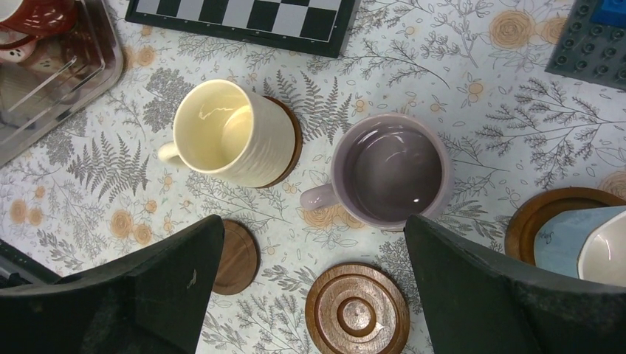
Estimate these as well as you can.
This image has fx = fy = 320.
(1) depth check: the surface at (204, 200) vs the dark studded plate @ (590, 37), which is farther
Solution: Seen from the camera, of the surface at (204, 200) and the dark studded plate @ (590, 37) the further one is the surface at (204, 200).
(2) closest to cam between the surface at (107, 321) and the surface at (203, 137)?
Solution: The surface at (107, 321) and the surface at (203, 137) differ in depth, and the closer of them is the surface at (107, 321).
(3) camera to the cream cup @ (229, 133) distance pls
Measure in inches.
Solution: The z-distance from the camera to the cream cup @ (229, 133) is 14.8 in.
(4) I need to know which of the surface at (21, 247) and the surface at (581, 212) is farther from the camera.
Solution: Given the surface at (21, 247) and the surface at (581, 212), the farther one from the lens is the surface at (21, 247).
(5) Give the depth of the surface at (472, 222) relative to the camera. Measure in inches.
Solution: From where the picture was taken, the surface at (472, 222) is about 12.3 in away.
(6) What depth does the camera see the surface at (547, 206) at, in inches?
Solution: The distance between the lens and the surface at (547, 206) is 11.2 in.
